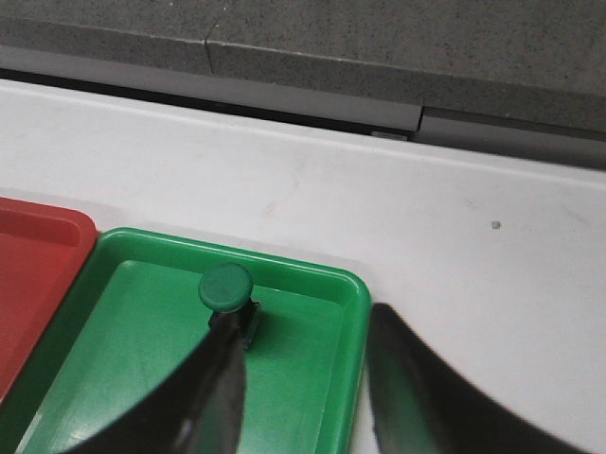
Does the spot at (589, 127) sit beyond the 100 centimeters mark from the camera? no
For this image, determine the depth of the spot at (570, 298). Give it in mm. approximately 403 millimeters
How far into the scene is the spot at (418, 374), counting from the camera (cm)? approximately 8.1 centimeters
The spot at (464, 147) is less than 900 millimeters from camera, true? yes
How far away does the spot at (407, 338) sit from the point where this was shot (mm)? approximately 95 millimeters
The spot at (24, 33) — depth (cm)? approximately 51.6 centimeters
